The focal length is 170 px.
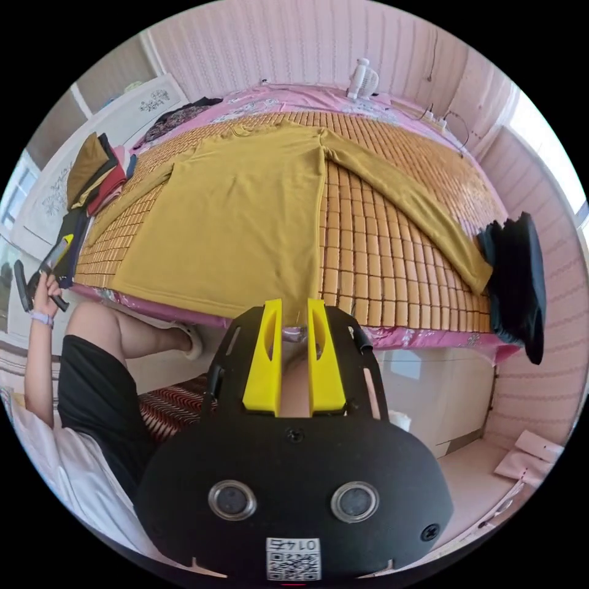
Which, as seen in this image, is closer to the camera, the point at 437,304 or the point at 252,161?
the point at 437,304

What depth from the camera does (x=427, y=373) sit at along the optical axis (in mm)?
765

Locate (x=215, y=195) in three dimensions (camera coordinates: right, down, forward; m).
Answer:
(-0.182, -0.241, 0.333)

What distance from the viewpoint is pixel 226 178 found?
13.72 inches

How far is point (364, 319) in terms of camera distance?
0.254 m

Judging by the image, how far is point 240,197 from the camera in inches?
12.77

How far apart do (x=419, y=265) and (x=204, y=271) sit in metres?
0.403

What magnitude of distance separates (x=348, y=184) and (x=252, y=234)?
24.5cm

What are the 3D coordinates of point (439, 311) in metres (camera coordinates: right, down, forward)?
(0.269, 0.024, 0.246)

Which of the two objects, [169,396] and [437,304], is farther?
[169,396]

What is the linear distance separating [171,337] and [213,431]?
0.748 m

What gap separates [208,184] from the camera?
348 millimetres

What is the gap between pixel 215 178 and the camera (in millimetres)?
352

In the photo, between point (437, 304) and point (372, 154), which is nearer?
point (437, 304)

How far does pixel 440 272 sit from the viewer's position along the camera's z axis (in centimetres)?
26.6

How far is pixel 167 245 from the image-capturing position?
0.308 metres

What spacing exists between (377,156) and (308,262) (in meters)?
0.421

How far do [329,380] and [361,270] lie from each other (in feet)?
0.802

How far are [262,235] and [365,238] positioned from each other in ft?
0.620

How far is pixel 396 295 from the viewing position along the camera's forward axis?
260 millimetres

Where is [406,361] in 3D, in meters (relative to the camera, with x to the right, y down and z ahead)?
(0.627, 0.348, 0.791)
